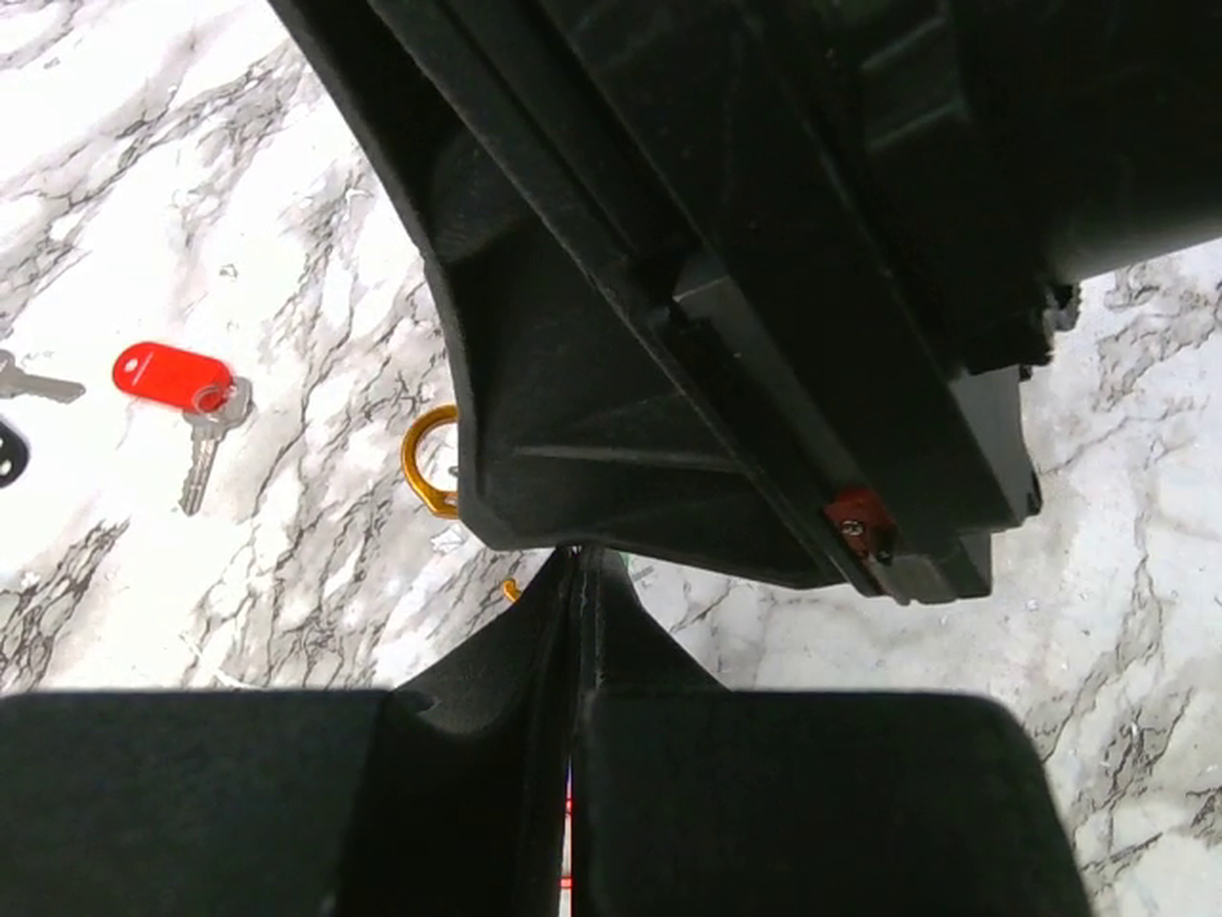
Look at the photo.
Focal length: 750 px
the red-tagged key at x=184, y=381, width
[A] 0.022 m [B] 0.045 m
[A]
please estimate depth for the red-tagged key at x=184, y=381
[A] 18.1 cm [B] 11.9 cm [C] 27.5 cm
[C]
